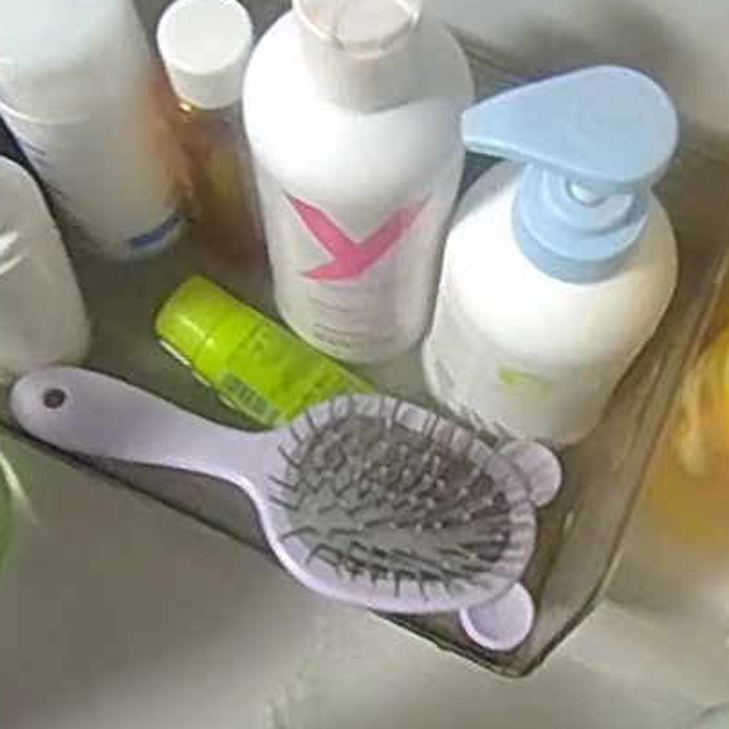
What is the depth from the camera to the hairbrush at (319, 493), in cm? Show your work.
Opposite edges: (12, 393), (534, 552)
Real size across the view: about 18.4 cm
Size in the image = sqrt((534 - 12)^2 + (552 - 393)^2) = 546 px
Focal length: about 1180 px
Depth = focal length * real size / size in the image = 1180 * 18.4 / 546 = 39.8 cm
